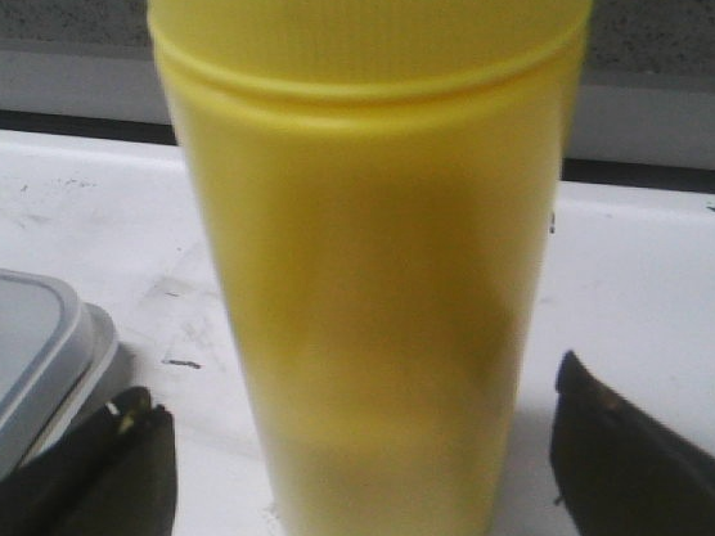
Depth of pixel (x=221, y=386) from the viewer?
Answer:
22.1 centimeters
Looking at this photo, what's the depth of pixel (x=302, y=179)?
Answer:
8.3 centimeters
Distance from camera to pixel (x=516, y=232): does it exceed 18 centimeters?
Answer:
no
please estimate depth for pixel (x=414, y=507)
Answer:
14.2 centimeters
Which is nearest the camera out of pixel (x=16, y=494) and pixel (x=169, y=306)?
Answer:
pixel (x=16, y=494)
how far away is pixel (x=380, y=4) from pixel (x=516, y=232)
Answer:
4.6 centimeters
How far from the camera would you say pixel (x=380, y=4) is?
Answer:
7.0 centimeters
